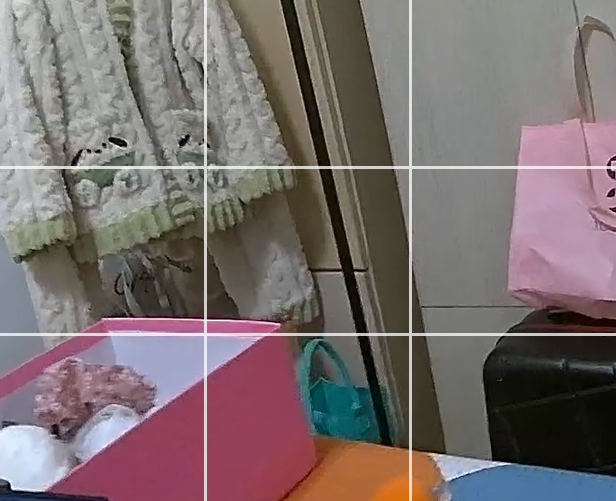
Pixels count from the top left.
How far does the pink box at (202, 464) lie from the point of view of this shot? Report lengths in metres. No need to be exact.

0.37

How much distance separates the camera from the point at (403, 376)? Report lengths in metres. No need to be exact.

1.43

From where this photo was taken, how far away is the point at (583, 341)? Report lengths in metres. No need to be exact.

0.85

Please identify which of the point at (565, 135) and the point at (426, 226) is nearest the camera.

point at (565, 135)

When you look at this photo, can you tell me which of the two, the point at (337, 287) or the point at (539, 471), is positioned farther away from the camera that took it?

point at (337, 287)

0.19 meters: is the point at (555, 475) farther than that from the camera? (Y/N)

Y

